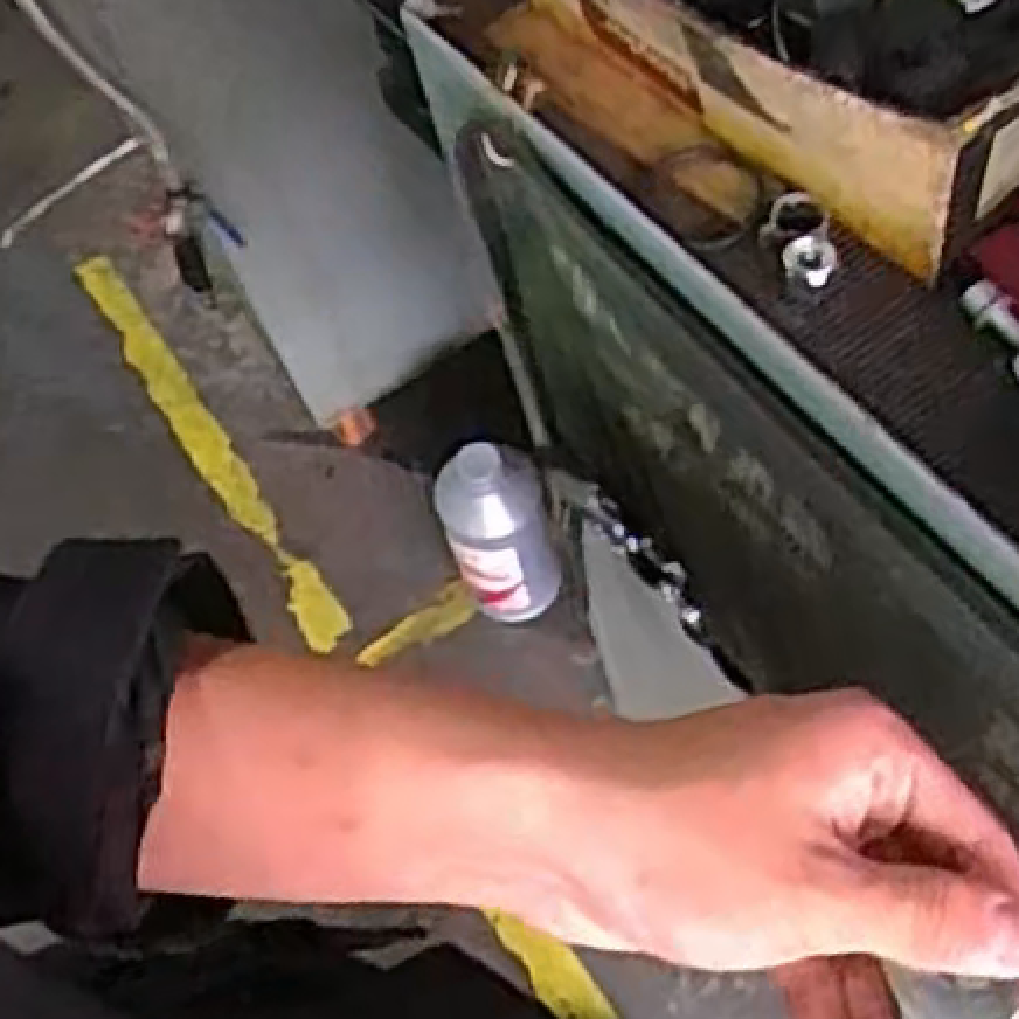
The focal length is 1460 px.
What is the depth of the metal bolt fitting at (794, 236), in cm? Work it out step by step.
Edges: (772, 200), (830, 283)
Physical span ≈ 3.5 cm
Span in the image = √((830 - 772)² + (283 - 200)²) = 101 px
Distance from the camera = focal length · physical span / span in the image = 1460 · 3.5 / 101 = 50.6 cm
